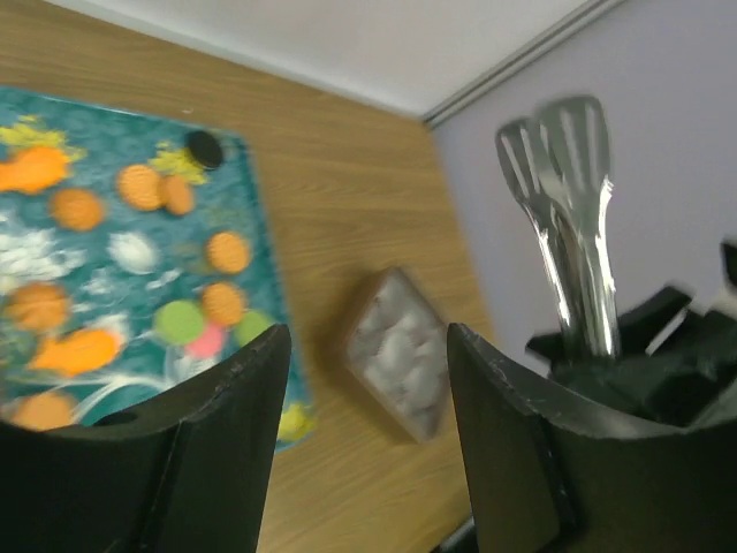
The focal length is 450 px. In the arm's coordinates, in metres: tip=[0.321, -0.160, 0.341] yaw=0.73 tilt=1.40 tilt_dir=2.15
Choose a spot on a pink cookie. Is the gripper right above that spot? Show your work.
Pink cookie: pixel (211, 340)
Spot straight below the gripper: (109, 433)
Error right in the picture: about 0.073 m
Error up in the picture: about 0.096 m
Picture right, in the arm's axes = (cos(yaw), sin(yaw)) = (cos(0.73), sin(0.73)) = (0.745, 0.667)
Picture up, in the arm's axes = (-sin(yaw), cos(yaw)) = (-0.667, 0.745)
Move = error right * picture right + error up * picture up = 0.073 * (0.745, 0.667) + 0.096 * (-0.667, 0.745) = (-0.010, 0.120) m
Goal = tip + move = (0.321, -0.160) + (-0.010, 0.120) = (0.311, -0.040) m
Length of the move = sqrt((-0.010)^2 + 0.120^2) = 0.120 m
Lined up (within 0.02 m)? 0.120 >= 0.02, so no
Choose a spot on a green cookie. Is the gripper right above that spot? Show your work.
Green cookie: pixel (177, 322)
Spot straight below the gripper: (109, 433)
Error right in the picture: about 0.034 m
Error up in the picture: about 0.104 m
Picture right, in the arm's axes = (cos(yaw), sin(yaw)) = (cos(0.73), sin(0.73)) = (0.745, 0.667)
Picture up, in the arm's axes = (-sin(yaw), cos(yaw)) = (-0.667, 0.745)
Move = error right * picture right + error up * picture up = 0.034 * (0.745, 0.667) + 0.104 * (-0.667, 0.745) = (-0.044, 0.100) m
Goal = tip + move = (0.321, -0.160) + (-0.044, 0.100) = (0.277, -0.060) m
Length of the move = sqrt((-0.044)^2 + 0.100^2) = 0.109 m
Lined up (within 0.02 m)? 0.109 >= 0.02, so no
